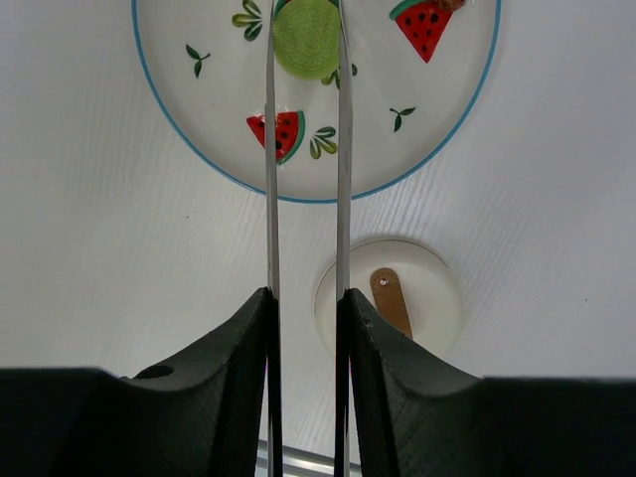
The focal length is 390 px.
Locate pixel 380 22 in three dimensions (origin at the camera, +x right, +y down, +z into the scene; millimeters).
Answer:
(37, -130, 228)

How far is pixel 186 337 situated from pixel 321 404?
0.404 feet

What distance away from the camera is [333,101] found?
0.242 metres

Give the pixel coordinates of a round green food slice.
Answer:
(305, 38)

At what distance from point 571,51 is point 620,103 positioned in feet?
0.160

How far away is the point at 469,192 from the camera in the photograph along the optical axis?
0.266 metres

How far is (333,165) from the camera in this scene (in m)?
0.252

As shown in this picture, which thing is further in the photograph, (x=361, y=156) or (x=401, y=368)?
(x=361, y=156)

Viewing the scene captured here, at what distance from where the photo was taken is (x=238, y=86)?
23.8cm

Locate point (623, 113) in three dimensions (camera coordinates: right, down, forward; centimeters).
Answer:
(19.9, -8.3, 25.0)

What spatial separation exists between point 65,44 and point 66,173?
8.0 centimetres

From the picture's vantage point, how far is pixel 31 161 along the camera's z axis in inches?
10.15

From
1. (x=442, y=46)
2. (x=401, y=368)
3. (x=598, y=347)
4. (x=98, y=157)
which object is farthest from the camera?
(x=598, y=347)

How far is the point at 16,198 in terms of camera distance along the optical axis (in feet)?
0.872

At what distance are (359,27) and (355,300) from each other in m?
0.176

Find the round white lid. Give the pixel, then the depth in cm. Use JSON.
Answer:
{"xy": [417, 308], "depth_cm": 26.5}

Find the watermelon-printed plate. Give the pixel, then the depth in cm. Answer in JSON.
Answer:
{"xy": [447, 119], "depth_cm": 23.8}

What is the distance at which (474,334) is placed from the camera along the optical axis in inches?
11.85

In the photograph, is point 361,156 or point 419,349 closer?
point 419,349

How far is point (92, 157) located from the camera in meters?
0.257
